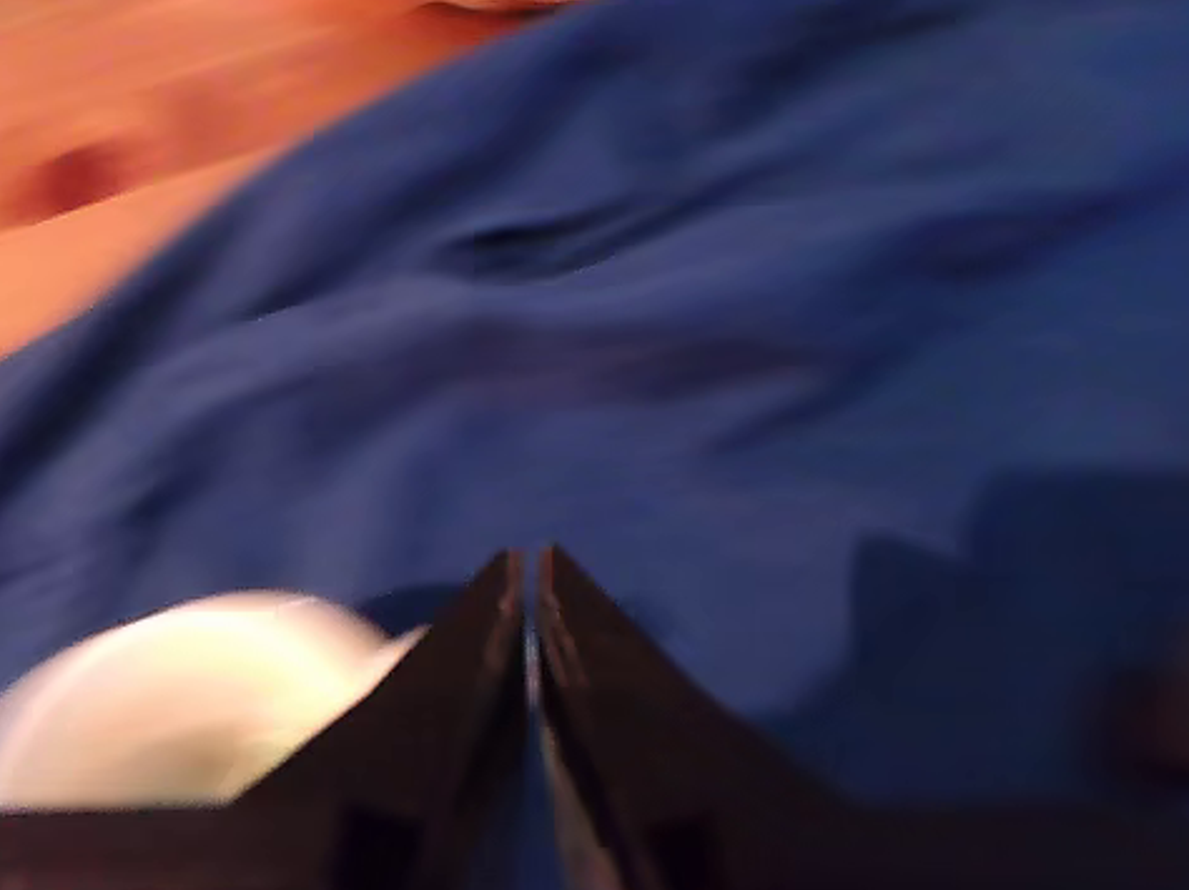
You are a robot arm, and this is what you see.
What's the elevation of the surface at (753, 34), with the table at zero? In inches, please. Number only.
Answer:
1.1
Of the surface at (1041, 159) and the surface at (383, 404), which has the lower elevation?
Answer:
surface at (383, 404)
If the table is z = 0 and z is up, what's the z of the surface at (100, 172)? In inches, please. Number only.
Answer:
0.0
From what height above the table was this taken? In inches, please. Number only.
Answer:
11.6
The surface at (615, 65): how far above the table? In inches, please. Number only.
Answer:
1.1
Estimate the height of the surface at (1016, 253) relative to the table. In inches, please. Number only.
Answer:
1.0
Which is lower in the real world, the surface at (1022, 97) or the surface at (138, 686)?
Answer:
surface at (1022, 97)
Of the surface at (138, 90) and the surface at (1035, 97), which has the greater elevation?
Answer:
surface at (1035, 97)
